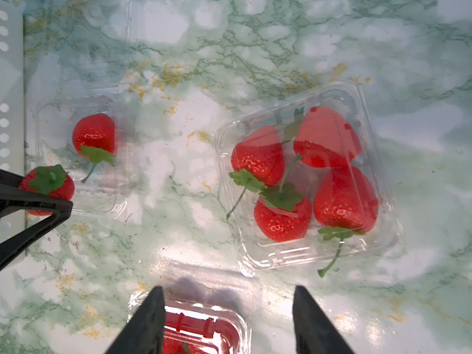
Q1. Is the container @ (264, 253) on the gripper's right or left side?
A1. right

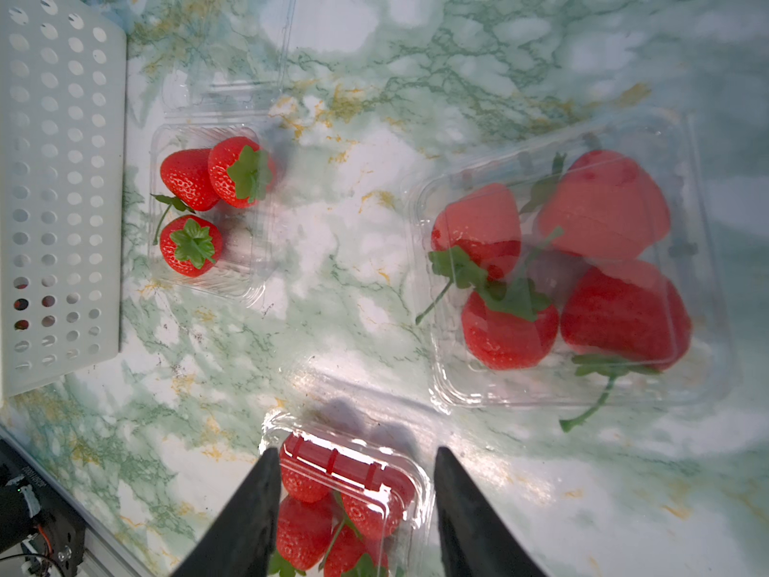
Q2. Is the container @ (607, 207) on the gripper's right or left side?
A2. right

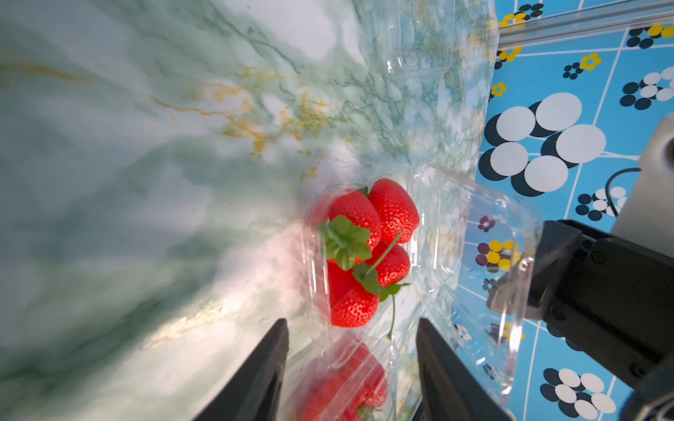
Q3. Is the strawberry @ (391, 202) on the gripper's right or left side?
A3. right

